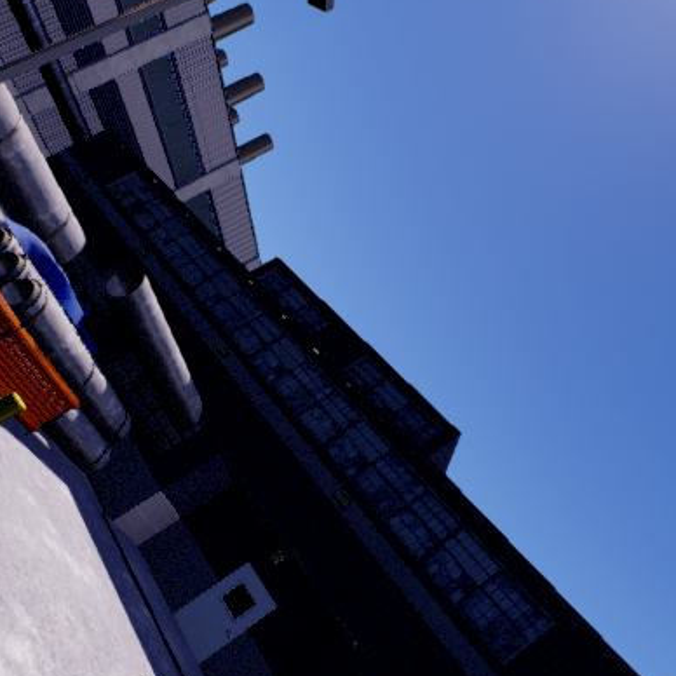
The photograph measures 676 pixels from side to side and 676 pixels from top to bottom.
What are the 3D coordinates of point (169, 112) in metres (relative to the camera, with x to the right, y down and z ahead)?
(-9.28, -12.04, 30.52)

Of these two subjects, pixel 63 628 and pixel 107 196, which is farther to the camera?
pixel 107 196

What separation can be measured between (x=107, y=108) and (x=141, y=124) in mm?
2070

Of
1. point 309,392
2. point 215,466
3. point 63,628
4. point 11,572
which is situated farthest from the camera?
point 309,392

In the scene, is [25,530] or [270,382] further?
[270,382]

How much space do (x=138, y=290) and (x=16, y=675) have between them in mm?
8287

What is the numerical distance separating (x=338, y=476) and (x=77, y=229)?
11.8m

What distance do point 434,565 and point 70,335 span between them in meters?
10.1

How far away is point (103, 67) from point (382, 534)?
2526cm

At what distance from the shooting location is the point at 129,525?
14.4 metres

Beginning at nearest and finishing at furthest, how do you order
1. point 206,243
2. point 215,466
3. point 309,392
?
point 215,466 → point 309,392 → point 206,243

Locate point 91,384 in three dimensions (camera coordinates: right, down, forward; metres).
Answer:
(-6.24, 1.18, 13.26)

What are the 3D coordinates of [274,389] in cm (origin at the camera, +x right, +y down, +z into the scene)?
(-196, 157, 1623)

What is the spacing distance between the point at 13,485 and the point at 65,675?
3.40 metres

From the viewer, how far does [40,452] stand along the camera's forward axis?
36.3ft

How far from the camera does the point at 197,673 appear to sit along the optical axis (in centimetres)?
1251

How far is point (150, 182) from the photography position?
75.6ft

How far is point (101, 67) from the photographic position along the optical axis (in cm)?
2663

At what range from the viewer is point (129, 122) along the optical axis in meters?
29.2

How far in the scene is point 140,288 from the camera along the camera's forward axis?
11692 millimetres

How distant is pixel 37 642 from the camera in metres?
5.45

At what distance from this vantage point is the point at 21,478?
858cm

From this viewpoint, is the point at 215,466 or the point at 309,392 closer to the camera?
the point at 215,466
